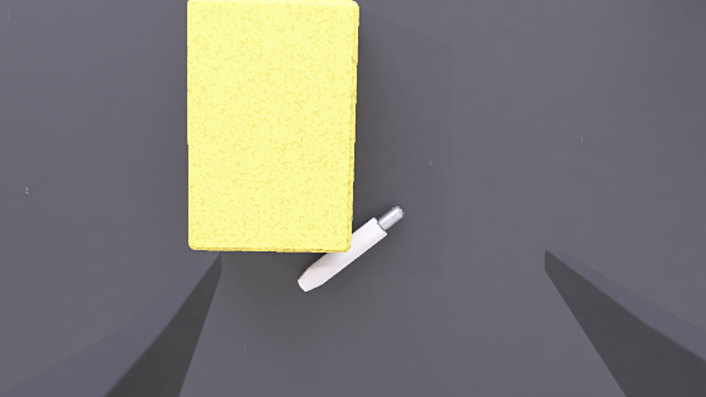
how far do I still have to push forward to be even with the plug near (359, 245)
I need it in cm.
Roughly 11.4 centimeters.
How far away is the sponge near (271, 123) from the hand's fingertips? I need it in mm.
Roughly 97 millimeters.
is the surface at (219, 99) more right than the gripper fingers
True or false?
False.
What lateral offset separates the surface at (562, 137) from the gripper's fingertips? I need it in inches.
3.3 inches to the right.
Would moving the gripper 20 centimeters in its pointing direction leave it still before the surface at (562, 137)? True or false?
False.
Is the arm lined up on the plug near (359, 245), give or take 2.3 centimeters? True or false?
False.
